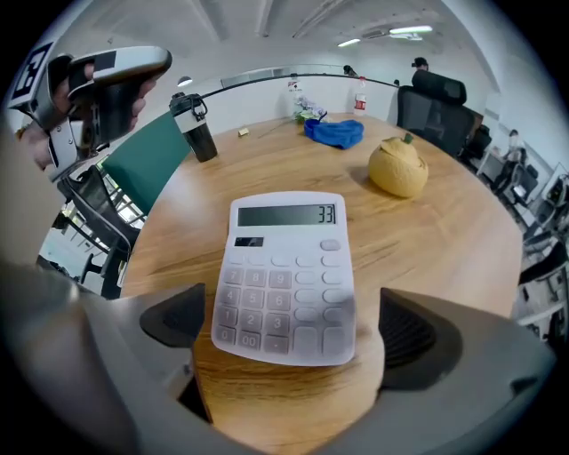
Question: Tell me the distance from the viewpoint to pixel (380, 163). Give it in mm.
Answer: 164mm.

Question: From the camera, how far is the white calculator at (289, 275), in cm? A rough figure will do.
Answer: 11cm.

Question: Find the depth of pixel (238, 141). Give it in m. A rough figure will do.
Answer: 0.42m.

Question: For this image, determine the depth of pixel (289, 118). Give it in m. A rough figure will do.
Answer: 0.57m.

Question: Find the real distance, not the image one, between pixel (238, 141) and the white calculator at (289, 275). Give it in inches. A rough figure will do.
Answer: 19in.

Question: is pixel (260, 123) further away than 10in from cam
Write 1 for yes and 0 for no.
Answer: 1

